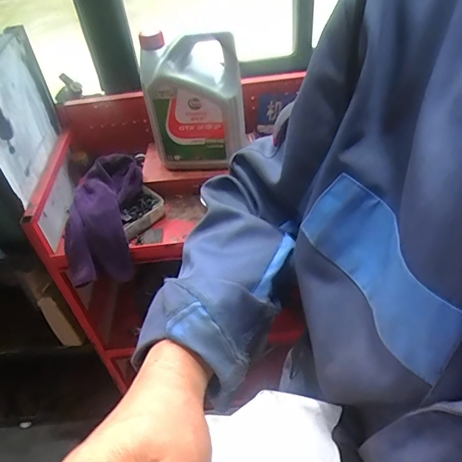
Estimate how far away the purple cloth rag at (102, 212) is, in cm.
84.6
